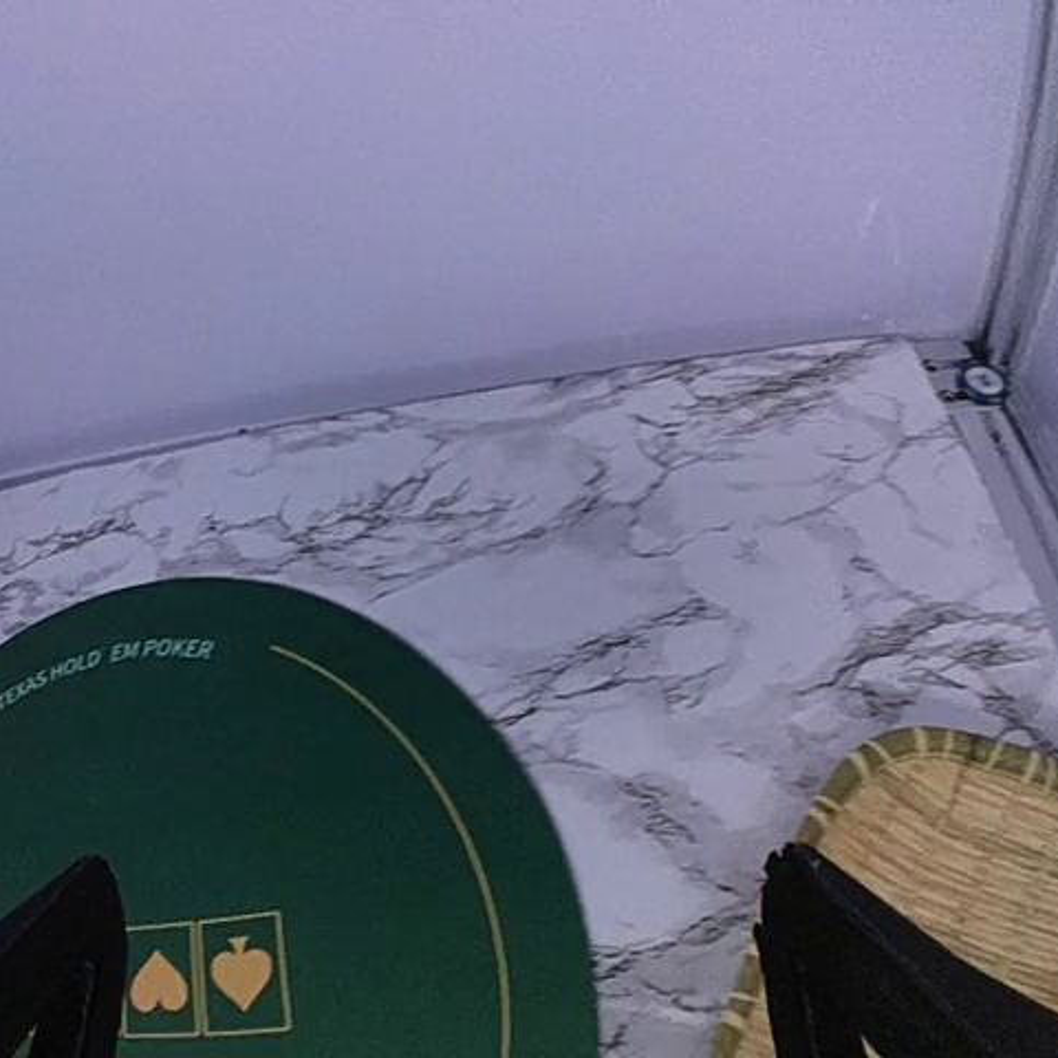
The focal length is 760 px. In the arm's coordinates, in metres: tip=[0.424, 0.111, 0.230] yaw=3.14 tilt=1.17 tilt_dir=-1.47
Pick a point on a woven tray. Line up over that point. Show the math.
Woven tray: at (997, 847)
Going straight down, the gripper lands at: (577, 1003)
Offset right in the image ≈ 0.180 m
Offset up in the image ≈ 0.026 m
Image right, in the arm's axes = (cos(yaw), sin(yaw)) = (cos(3.14), sin(3.14)) = (-1.000, 0.002)
Image up, in the arm's axes = (-sin(yaw), cos(yaw)) = (-0.002, -1.000)
Move = offset right × image right + offset up × image up = 0.180 × (-1.000, 0.002) + 0.026 × (-0.002, -1.000) = (-0.180, -0.026) m
New position = tip + move = (0.424, 0.111) + (-0.180, -0.026) = (0.244, 0.085) m
Distance to move = √((-0.180)² + (-0.026)²) = 0.182 m
Lined up to begin with (within 0.02 m)? 0.182 ≥ 0.02, so no
